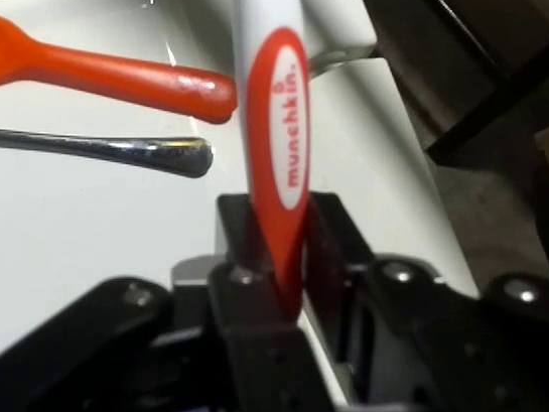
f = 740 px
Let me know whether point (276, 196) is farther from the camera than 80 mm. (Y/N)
Y.
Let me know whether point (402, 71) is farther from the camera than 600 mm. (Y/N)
Y.
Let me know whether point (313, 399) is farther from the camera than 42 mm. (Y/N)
Y.
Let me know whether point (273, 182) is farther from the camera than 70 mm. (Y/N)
Y.
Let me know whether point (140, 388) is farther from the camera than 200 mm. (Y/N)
N.
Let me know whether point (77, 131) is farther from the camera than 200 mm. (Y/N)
Y.
